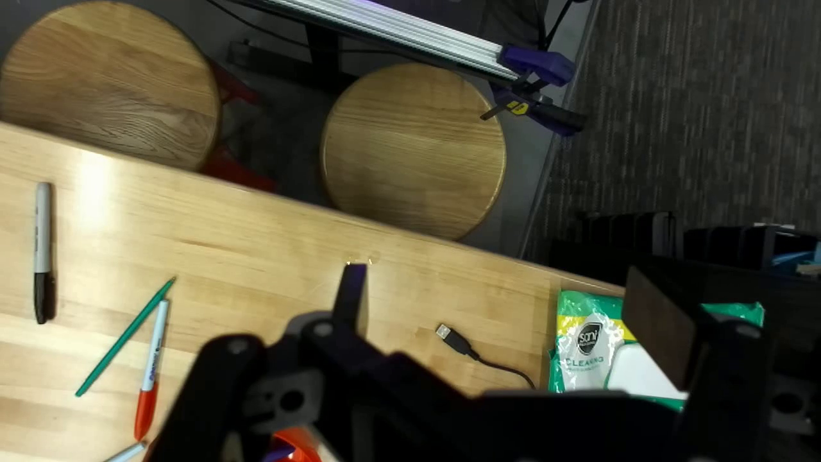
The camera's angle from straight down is 9°.
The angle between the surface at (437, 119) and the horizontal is 0°.
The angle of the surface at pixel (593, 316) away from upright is 80°.
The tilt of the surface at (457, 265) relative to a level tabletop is 0°.
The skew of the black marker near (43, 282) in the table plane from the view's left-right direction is 89°.
